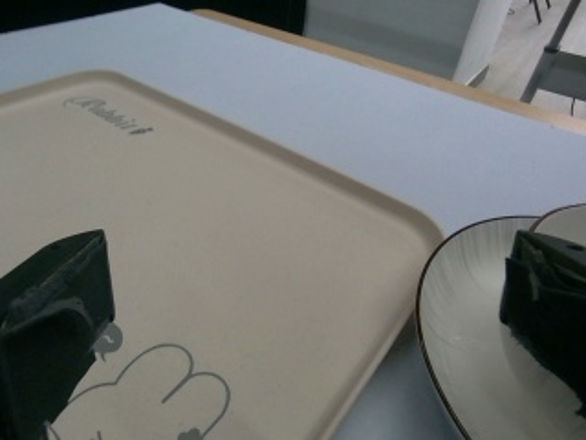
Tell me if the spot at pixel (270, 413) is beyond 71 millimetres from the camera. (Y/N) Y
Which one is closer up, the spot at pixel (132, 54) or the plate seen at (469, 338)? The plate seen at (469, 338) is closer.
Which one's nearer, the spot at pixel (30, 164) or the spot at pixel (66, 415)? the spot at pixel (66, 415)
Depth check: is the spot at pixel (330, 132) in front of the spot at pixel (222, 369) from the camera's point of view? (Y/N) N
